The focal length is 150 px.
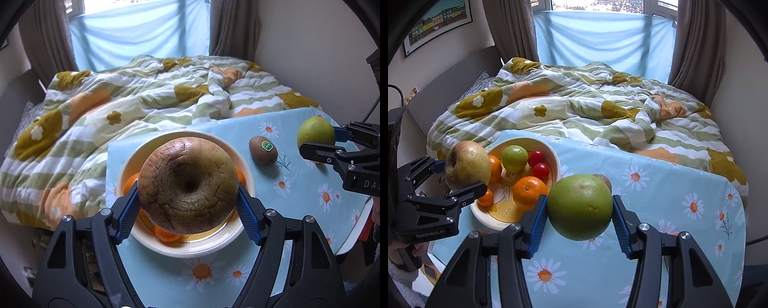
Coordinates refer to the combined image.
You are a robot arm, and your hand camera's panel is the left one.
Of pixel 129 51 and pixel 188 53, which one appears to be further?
pixel 188 53

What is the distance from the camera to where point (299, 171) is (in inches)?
9.39

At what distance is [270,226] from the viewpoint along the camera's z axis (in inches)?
2.26

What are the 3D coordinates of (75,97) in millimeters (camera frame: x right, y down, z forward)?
(-564, -235, 538)

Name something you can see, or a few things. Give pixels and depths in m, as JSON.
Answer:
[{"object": "large brownish cracked apple", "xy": [188, 187], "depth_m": 0.087}, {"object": "kiwi", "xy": [263, 150], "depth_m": 0.234}, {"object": "white fruit bowl", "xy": [247, 171], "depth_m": 0.206}]

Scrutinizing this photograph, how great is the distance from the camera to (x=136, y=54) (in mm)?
1122

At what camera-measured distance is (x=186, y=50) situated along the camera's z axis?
124.0 centimetres

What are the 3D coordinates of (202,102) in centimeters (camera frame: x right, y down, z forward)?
(5.0, -16.0, 53.7)

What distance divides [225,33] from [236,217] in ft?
4.677

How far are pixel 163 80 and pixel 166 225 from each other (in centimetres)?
89.7

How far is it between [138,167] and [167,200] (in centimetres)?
16.6

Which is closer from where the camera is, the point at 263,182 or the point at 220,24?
the point at 263,182

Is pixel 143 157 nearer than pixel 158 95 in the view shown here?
Yes

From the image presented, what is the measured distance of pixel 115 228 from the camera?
0.061 meters

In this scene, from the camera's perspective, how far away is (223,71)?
0.855 m

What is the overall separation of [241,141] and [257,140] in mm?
42

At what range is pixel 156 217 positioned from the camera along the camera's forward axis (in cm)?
8.0

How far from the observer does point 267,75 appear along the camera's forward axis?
848mm
